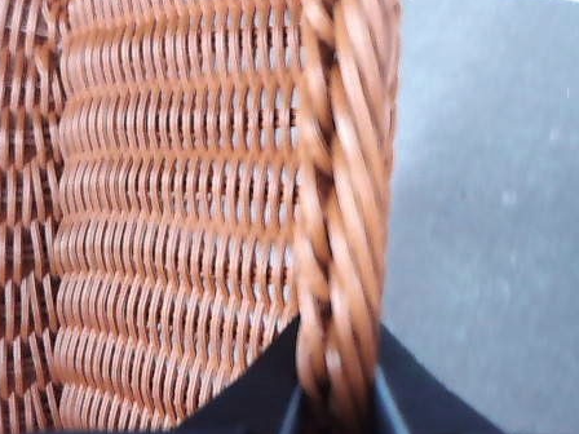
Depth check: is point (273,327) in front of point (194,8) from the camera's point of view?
yes
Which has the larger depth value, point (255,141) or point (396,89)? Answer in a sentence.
Point (255,141) is more distant.
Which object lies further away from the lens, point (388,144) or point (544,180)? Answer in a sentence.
I think point (544,180).
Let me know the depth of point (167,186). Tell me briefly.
Roughly 22.4 cm.
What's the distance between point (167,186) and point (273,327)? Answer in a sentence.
It's about 7.2 cm.
